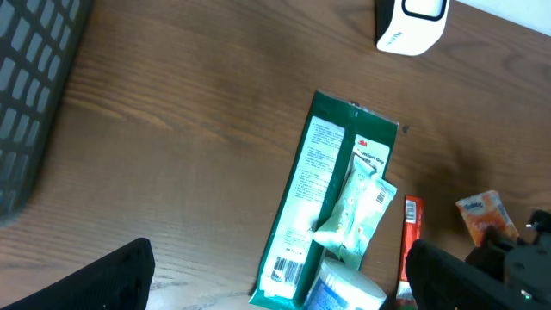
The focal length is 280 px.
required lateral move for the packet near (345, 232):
right
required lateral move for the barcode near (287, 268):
right
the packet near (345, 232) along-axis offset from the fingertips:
20 cm
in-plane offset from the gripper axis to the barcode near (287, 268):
right: 1 cm / down: 22 cm
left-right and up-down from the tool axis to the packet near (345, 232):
right: 9 cm / down: 17 cm
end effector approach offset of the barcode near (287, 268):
19 cm
